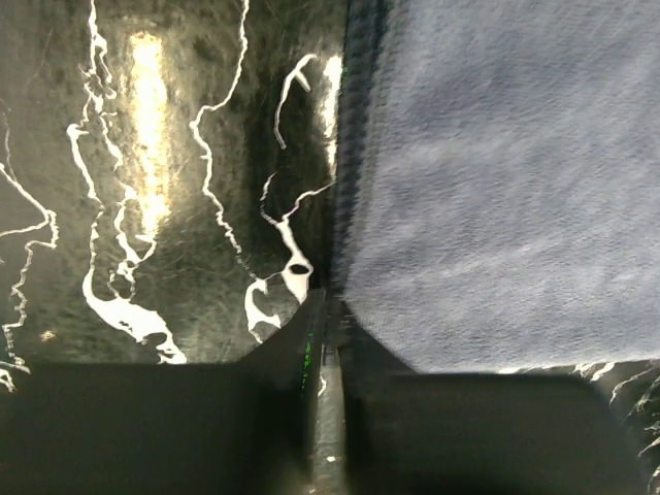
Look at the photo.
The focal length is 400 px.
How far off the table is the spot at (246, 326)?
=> It's 0 mm up.
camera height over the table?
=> The camera is at 123 mm.
